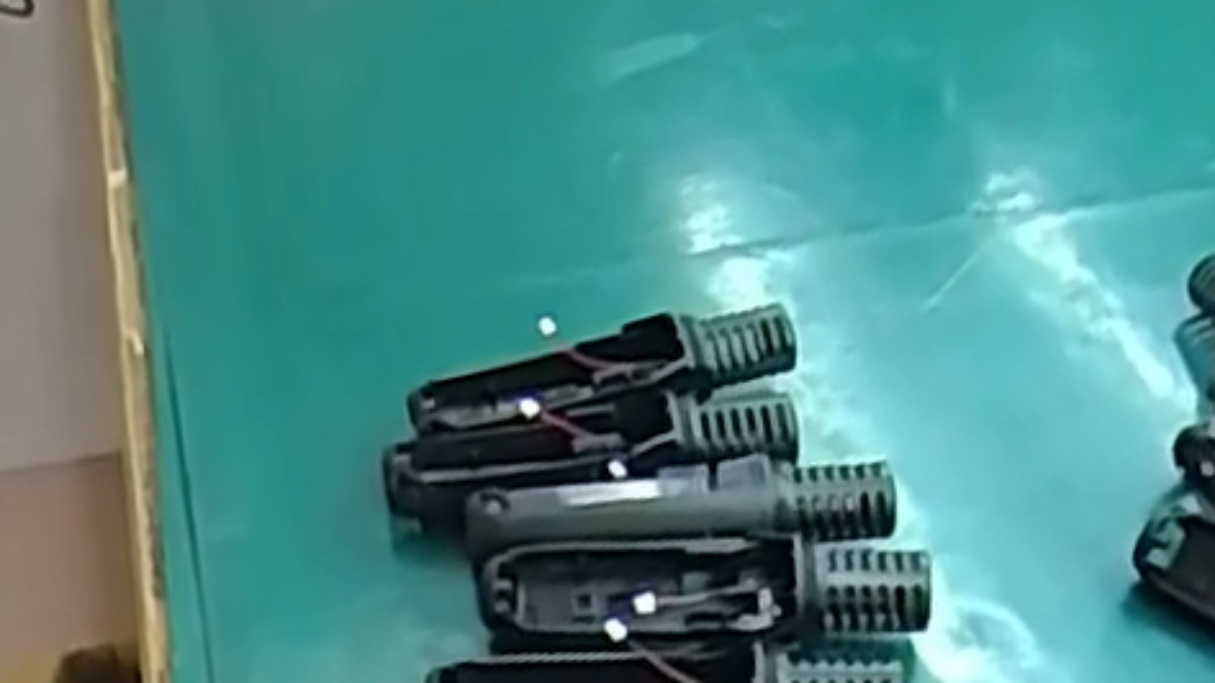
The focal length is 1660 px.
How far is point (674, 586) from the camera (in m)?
0.45
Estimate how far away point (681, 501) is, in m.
0.47
